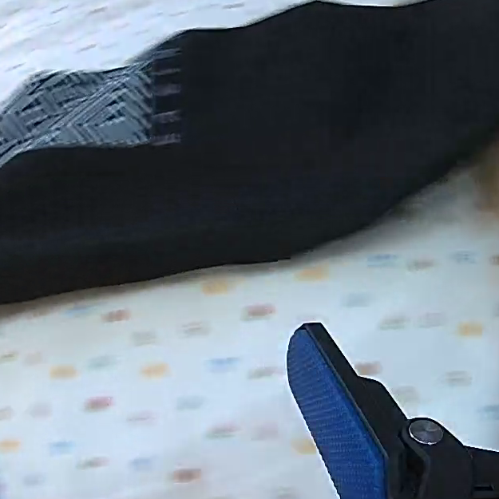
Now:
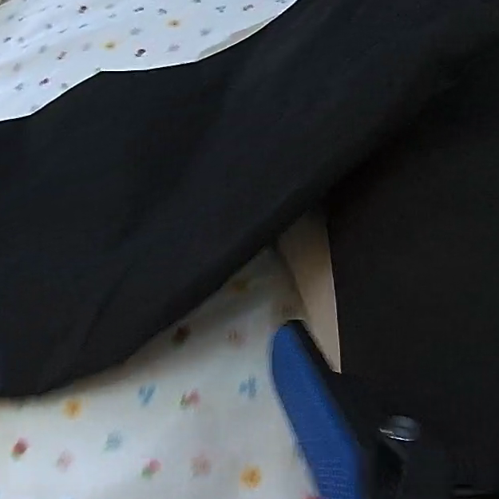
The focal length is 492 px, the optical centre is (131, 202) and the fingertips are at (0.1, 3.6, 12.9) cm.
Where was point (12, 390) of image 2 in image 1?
[244, 258]
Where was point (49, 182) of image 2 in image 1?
[276, 81]
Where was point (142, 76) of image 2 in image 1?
[352, 9]
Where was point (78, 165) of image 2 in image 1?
[305, 70]
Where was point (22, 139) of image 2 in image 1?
[240, 45]
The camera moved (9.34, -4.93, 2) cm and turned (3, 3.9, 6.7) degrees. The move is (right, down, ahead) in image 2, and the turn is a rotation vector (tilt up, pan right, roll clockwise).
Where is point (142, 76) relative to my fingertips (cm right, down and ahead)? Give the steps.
Same point in image 1: (352, 9)
Lens distortion: too large to triangulate
Depth ~ 24.5 cm
Right of the camera ~ 0.6 cm
Down from the camera ~ -6.5 cm
From the fingertips = (right, down, depth) - fingertips = (0.6, -6.5, 24.5) - (0.1, 3.6, 12.9) = (0.5, -10.1, 11.6) cm
If I closed now, would that point be between the fingertips? no
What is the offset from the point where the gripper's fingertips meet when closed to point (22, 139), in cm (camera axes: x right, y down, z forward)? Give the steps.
Same point in image 1: (240, 45)
Lens distortion: noticeable, but triangulation still works here
Without the rotation = (240, 45) rotated by (-3, -3.9, -6.7) degrees = (187, 65)
Parallax in x = 187 - 22 = 165 px
Pixels from centre = 187 - 131 = 56 px
Depth = (focal length * move right - pixels from centre * move ahead) / parallax = (492 * 9.34 - 56 * 2) / 165 = (4595.28 - 112) / 165 = 4483.28 / 165 = 27.2 cm
Right of the camera = (x - centre x) * depth / focal length = (22 - 131) * 27.2 / 492 = -6.0 cm
Down from the camera = (y - centre y) * depth / focal length = (139 - 202) * 27.2 / 492 = -3.5 cm
From the fingertips = (right, down, depth) - fingertips = (-6.0, -3.5, 27.2) - (0.1, 3.6, 12.9) = (-6.1, -7.1, 14.3) cm
If I closed now, would that point be between the fingertips? no
